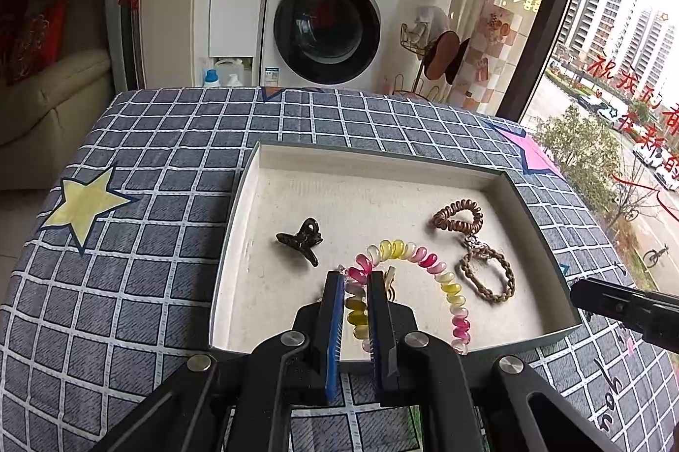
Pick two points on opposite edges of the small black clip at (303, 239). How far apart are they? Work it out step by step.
True size ≈ 2.7 cm
Edges: (296, 250), (317, 221)
Size in pixels = √((317 − 296)² + (250 − 221)²) = 36 px
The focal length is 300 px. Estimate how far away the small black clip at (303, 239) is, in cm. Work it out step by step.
Depth = focal length × true size ÷ size in pixels = 300 × 2.7 ÷ 36 = 22.5 cm
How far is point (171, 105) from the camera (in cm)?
37.9
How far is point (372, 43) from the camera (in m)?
1.122
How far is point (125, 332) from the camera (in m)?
0.159
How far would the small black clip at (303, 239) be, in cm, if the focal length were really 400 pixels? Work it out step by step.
Depth = focal length × true size ÷ size in pixels = 400 × 2.7 ÷ 36 = 30.0 cm
